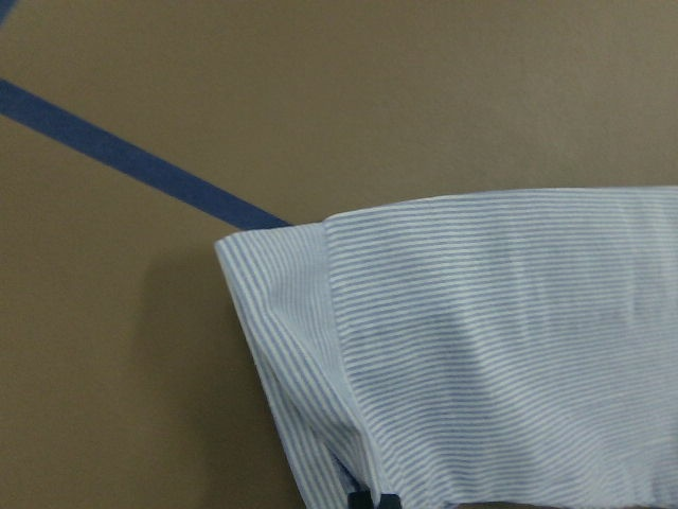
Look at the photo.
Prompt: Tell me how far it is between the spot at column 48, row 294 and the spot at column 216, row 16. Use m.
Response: 0.109 metres

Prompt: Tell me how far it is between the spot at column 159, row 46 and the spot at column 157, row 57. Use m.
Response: 0.004 metres

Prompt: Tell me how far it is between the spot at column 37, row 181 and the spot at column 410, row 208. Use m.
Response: 0.127 metres

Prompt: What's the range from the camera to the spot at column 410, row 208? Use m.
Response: 0.192 metres

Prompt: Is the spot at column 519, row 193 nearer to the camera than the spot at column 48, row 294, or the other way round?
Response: the spot at column 48, row 294

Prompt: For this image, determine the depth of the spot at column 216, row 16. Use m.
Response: 0.174 metres

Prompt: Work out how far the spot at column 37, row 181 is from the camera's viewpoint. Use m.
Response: 0.149 metres

